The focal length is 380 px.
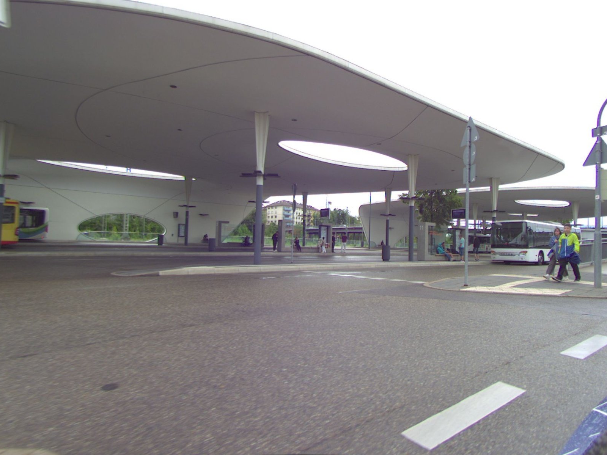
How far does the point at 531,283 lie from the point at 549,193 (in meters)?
38.9

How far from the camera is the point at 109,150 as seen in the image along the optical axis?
84.4 ft

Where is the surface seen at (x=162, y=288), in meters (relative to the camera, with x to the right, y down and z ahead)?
(-3.34, 1.40, 8.95)

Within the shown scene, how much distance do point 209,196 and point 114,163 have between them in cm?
1827

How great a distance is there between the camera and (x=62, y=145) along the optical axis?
24.7 meters

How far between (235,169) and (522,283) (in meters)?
25.1

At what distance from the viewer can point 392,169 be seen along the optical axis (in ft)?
108

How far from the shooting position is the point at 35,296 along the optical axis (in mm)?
7755

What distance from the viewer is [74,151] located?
26.3 m

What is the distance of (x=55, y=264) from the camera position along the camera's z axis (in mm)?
14351

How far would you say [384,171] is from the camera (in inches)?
1323

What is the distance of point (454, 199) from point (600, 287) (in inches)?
1323

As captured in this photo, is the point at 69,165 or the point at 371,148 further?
the point at 69,165

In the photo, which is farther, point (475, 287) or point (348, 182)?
point (348, 182)

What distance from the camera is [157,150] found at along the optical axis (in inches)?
997

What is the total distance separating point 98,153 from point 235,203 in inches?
979

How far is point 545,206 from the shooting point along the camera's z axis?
2287 inches

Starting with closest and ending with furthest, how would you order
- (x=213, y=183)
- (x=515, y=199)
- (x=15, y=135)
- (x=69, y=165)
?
1. (x=15, y=135)
2. (x=69, y=165)
3. (x=213, y=183)
4. (x=515, y=199)

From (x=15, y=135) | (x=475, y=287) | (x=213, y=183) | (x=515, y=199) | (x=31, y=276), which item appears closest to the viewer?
(x=475, y=287)

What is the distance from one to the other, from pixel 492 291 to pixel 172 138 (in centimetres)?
1909

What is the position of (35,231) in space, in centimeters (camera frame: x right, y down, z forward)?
(-2373, 37, 3335)

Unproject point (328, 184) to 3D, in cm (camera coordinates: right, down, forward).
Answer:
(253, -427, 3830)
